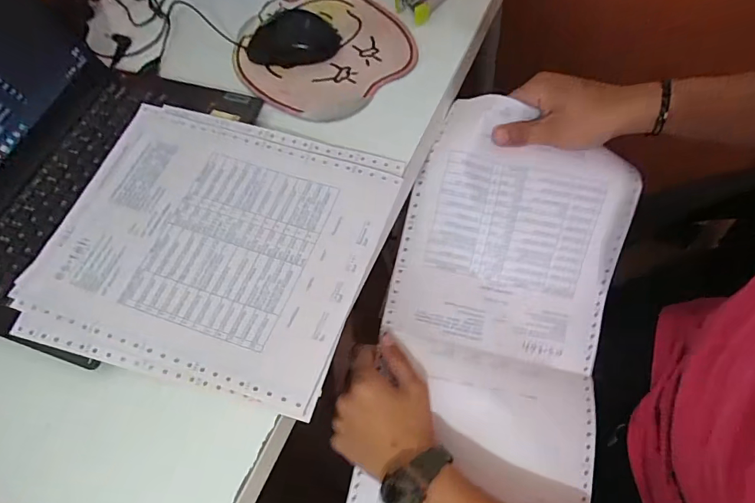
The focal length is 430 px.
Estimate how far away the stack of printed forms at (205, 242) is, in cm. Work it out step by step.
Edge pixels: (65, 217), (355, 302)
Physical size ≈ 28.6 cm
Size in pixels = √((355 - 65)² + (302 - 217)²) = 302 px
Distance = focal length × physical size / size in pixels = 430 × 28.6 / 302 = 40.7 cm
